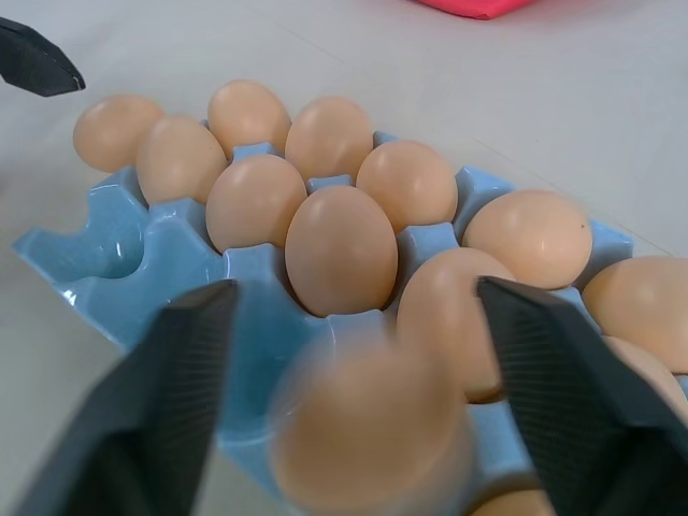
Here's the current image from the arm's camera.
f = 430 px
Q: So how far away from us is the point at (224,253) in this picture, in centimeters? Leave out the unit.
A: 14.9
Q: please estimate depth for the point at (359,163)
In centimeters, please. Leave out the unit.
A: 18.1
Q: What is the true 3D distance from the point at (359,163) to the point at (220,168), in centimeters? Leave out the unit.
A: 6.1
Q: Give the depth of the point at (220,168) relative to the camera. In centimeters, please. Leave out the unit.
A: 18.6
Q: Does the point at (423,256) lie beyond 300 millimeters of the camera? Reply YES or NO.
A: NO
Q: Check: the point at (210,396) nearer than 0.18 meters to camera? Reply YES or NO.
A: YES
